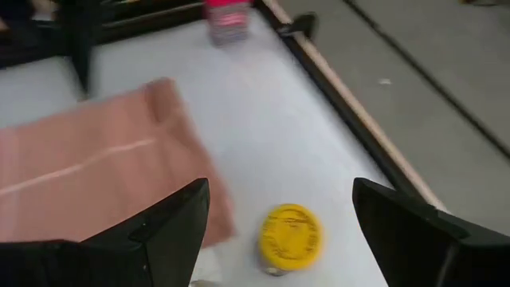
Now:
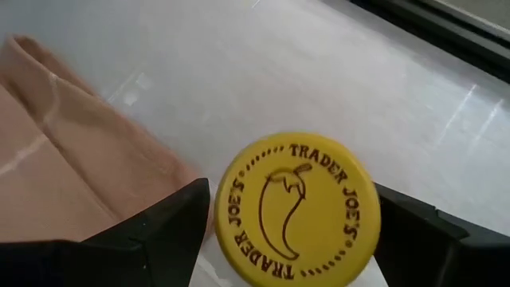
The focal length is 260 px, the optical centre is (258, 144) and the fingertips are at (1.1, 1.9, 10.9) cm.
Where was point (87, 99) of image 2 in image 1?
[190, 132]
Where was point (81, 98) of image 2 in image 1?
[187, 129]
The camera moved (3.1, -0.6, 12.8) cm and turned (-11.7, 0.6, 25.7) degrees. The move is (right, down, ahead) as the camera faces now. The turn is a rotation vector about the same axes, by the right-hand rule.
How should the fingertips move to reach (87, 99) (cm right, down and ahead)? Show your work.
Same point in image 1: (190, 132)
Lens distortion: small
With the camera's turn undone = (190, 132) rotated by (11.7, -0.6, -25.7) degrees = (176, 112)
Shift in x = 176 - 87 = 89 px
Pixels from centre = 176 - 258 = -82 px
Depth = (focal length * move right - pixels from centre * move ahead) / shift = (260 * 3.1 - (-82) * 12.8) / 89 = (806 - (-1049.6)) / 89 = 1855.6 / 89 = 20.8 cm
Right of the camera ~ -13.9 cm
Down from the camera ~ -3.7 cm
From the fingertips = (right, down, depth) - fingertips = (-13.9, -3.7, 20.8) - (1.1, 1.9, 10.9) = (-15.0, -5.6, 9.9) cm
Between the fingers? no
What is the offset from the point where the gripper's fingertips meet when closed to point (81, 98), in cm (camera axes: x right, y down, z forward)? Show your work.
Same point in image 1: (187, 129)
Lens distortion: small
With the camera's turn undone = (187, 129) rotated by (11.7, -0.6, -25.7) degrees = (171, 110)
Shift in x = 171 - 81 = 90 px
Pixels from centre = 171 - 258 = -87 px
Depth = (focal length * move right - pixels from centre * move ahead) / shift = (260 * 3.1 - (-87) * 12.8) / 90 = (806 - (-1113.6)) / 90 = 1919.6 / 90 = 21.3 cm
Right of the camera ~ -14.7 cm
Down from the camera ~ -3.8 cm
From the fingertips = (right, down, depth) - fingertips = (-14.7, -3.8, 21.3) - (1.1, 1.9, 10.9) = (-15.8, -5.7, 10.4) cm
Between the fingers? no
